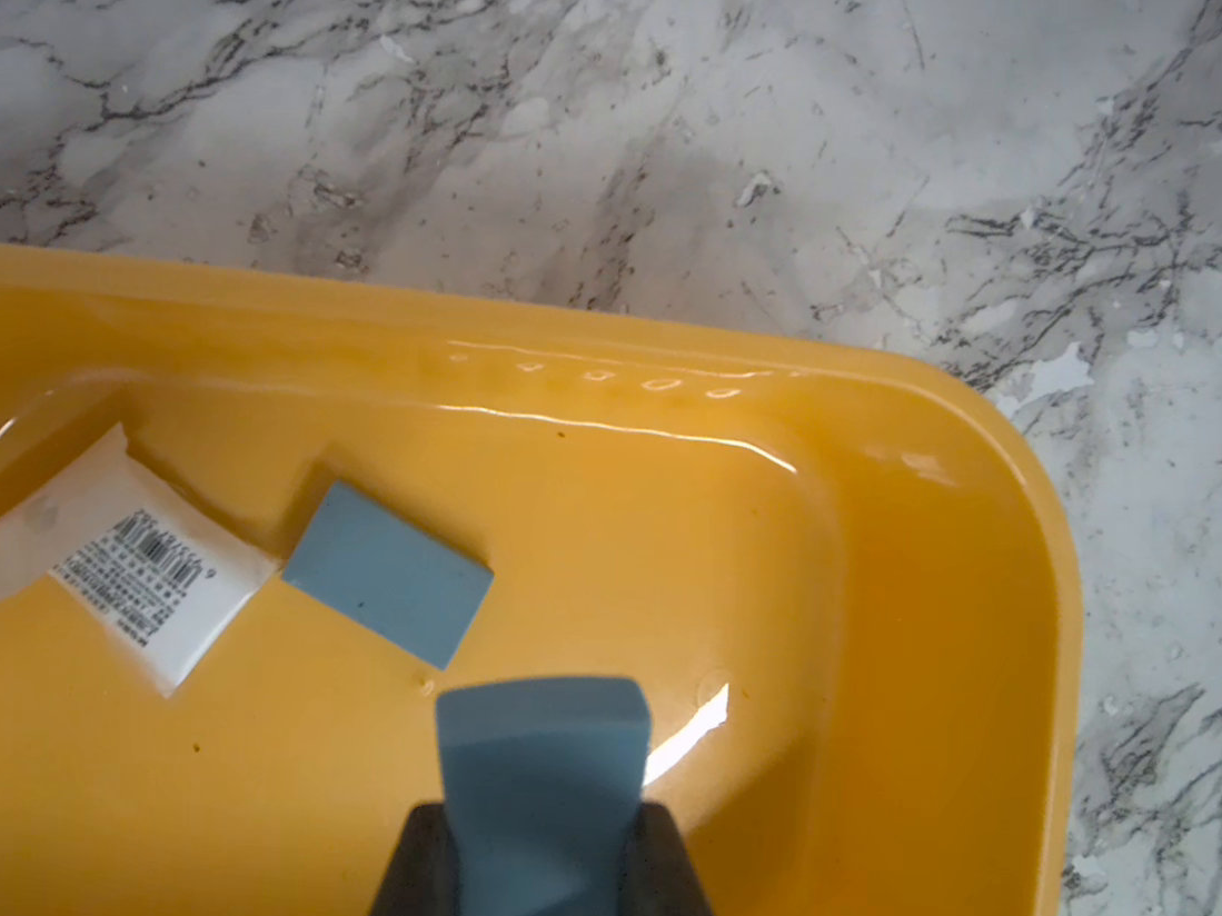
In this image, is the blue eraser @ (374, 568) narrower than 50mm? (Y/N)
Y
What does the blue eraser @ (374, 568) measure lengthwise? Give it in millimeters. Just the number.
45
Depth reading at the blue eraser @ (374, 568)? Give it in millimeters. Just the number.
179
